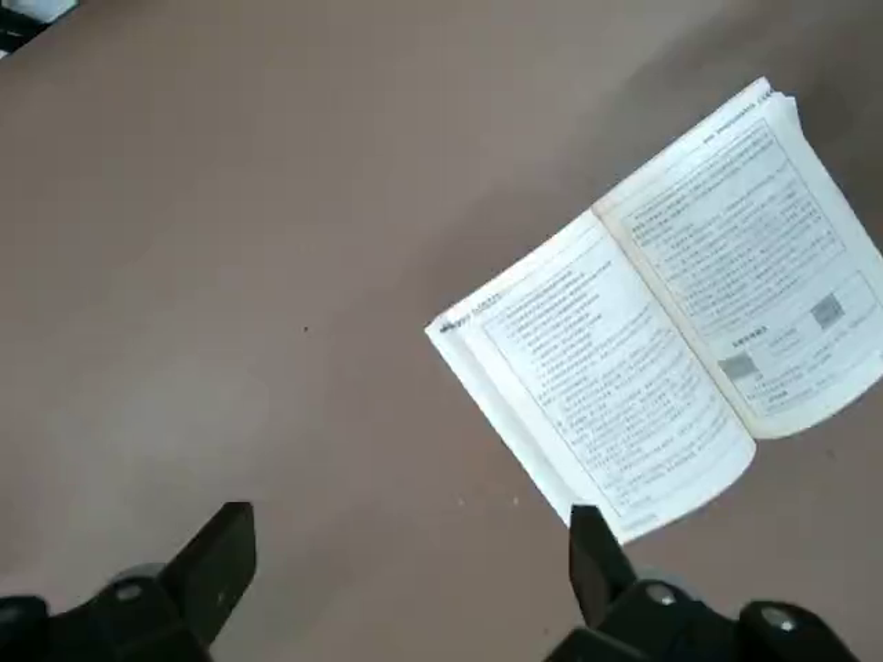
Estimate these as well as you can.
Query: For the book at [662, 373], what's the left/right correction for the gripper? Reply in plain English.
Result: Best guess: 170 mm right.
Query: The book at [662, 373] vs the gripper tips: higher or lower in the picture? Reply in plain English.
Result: The book at [662, 373] is higher in the picture.
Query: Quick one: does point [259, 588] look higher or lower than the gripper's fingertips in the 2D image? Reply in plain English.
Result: In the 2D image, point [259, 588] appears lower than the gripper's fingertips.
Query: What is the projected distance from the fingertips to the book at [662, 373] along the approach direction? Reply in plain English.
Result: That'd be 254 mm.
